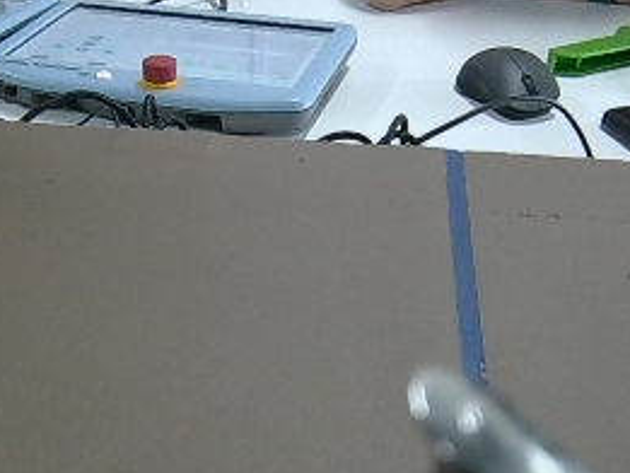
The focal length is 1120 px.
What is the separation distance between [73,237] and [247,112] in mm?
380

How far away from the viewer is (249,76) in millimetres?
950

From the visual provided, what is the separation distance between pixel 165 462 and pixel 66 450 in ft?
0.119

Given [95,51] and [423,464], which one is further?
[95,51]

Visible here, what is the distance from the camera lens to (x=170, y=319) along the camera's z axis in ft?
1.553

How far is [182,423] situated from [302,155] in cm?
25.7

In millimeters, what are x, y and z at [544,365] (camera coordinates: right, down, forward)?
(93, 53, 462)

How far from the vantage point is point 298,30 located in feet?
3.496

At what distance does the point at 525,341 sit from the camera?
0.478 metres

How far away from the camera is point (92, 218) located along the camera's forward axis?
55.3cm

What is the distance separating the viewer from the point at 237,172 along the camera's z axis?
2.008 ft

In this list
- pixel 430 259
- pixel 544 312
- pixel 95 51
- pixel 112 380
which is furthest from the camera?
pixel 95 51

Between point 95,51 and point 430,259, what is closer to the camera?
point 430,259

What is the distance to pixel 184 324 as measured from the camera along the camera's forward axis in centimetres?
47.2

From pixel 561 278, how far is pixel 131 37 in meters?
0.607

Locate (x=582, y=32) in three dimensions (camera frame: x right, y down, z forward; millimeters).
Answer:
(270, -205, 1194)

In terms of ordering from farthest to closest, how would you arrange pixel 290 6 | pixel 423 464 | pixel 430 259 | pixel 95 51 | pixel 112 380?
pixel 290 6 → pixel 95 51 → pixel 430 259 → pixel 112 380 → pixel 423 464

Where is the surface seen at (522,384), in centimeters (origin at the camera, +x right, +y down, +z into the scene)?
(8.2, 5.9, 44.9)

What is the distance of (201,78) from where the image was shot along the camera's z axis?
0.937 meters

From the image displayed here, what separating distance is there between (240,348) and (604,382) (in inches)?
5.78

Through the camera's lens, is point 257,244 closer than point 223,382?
No

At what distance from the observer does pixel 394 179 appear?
0.614m

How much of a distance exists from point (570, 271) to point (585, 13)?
2.561ft
